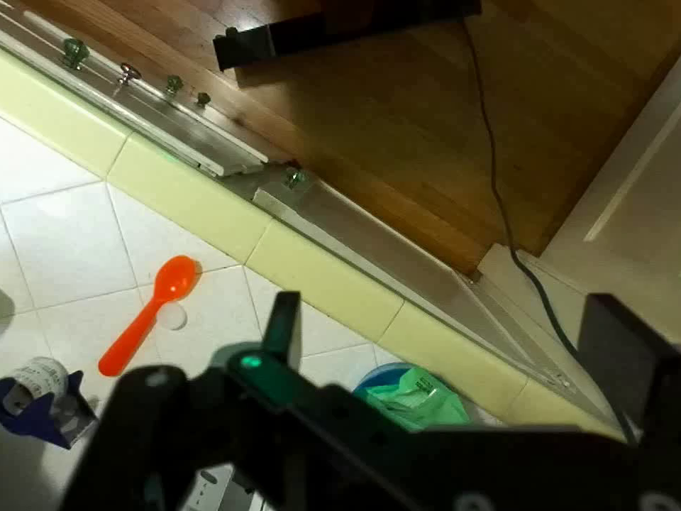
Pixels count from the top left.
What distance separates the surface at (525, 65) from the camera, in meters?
1.29 meters
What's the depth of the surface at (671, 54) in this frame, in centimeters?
128 centimeters
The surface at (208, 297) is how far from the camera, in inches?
21 inches
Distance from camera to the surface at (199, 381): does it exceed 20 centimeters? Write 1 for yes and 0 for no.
0
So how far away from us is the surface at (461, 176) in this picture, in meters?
1.36 meters
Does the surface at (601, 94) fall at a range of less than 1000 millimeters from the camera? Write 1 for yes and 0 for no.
0
